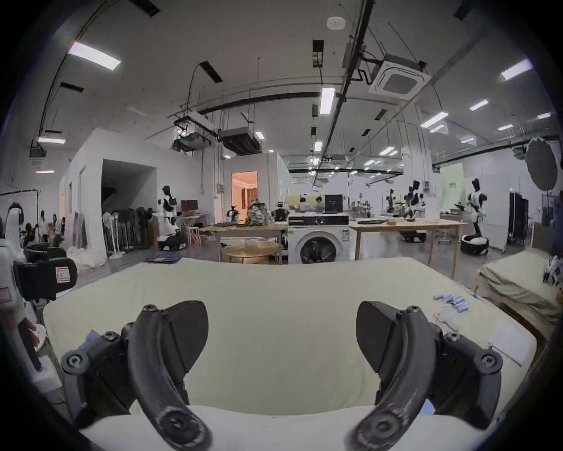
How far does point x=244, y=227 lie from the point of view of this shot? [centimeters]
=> 173.4 cm
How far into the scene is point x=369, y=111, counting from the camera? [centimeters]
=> 589.7 cm
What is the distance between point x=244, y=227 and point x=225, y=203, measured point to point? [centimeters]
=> 548.0 cm
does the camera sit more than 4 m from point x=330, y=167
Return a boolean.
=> True
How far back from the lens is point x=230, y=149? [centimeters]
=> 567.6 cm
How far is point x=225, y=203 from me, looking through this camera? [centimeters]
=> 675.4 cm
